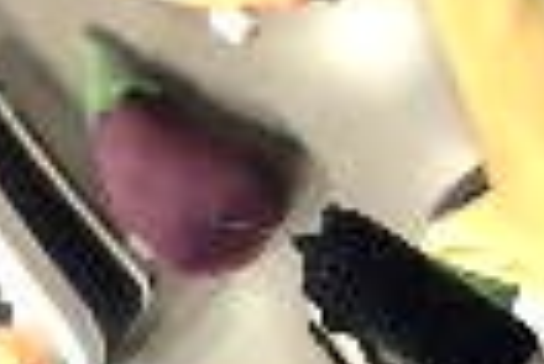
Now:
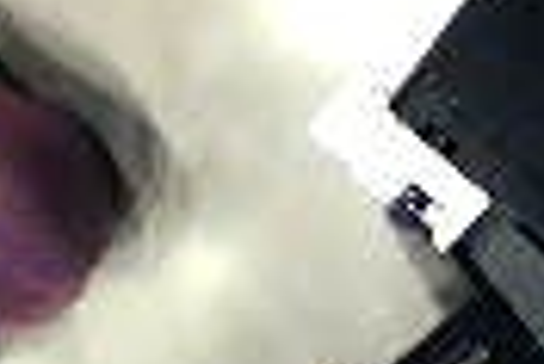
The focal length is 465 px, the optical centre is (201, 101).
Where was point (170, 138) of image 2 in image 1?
[316, 152]
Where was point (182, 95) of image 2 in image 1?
[324, 128]
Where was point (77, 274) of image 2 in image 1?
[279, 226]
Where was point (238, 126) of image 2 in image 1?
[357, 141]
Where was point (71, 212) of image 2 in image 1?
[276, 191]
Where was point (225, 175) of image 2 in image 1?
[350, 168]
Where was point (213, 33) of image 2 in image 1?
[342, 95]
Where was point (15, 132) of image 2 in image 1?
[238, 152]
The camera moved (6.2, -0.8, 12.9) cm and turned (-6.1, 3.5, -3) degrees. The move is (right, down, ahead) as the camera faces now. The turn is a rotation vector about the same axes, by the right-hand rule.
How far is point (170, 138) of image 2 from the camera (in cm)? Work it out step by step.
In image 1: (316, 152)
Lens distortion: small
Corrected for the turn = (316, 152) rotated by (6.1, -3.5, 3) degrees = (284, 107)
Shift in x = 284 - 170 = 114 px
Pixels from centre = 284 - 201 = 83 px
Depth = (focal length * move right - pixels from centre * move ahead) / shift = (465 * 6.2 - 83 * 12.9) / 114 = (2883 - 1070.7) / 114 = 1812.3 / 114 = 15.9 cm
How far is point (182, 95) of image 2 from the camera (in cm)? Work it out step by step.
In image 1: (324, 128)
Lens distortion: small
Corrected for the turn = (324, 128) rotated by (6.1, -3.5, 3) degrees = (294, 84)
Shift in x = 294 - 182 = 112 px
Pixels from centre = 294 - 201 = 93 px
Depth = (focal length * move right - pixels from centre * move ahead) / shift = (465 * 6.2 - 93 * 12.9) / 112 = (2883 - 1199.7) / 112 = 1683.3 / 112 = 15.0 cm
